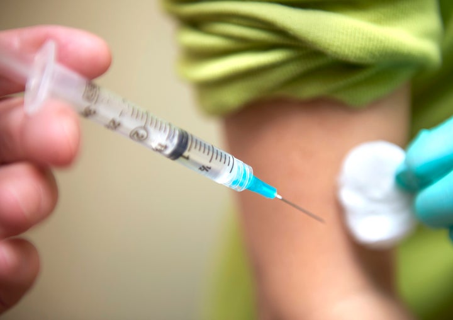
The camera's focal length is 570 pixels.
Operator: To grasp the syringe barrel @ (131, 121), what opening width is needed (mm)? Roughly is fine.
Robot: 10 mm
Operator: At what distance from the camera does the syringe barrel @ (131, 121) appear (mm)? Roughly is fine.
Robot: The depth is 186 mm.
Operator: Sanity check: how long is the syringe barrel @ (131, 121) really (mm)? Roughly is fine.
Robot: 81 mm, roughly.
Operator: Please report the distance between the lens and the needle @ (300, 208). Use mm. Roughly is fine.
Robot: The camera is 192 mm from the needle @ (300, 208).
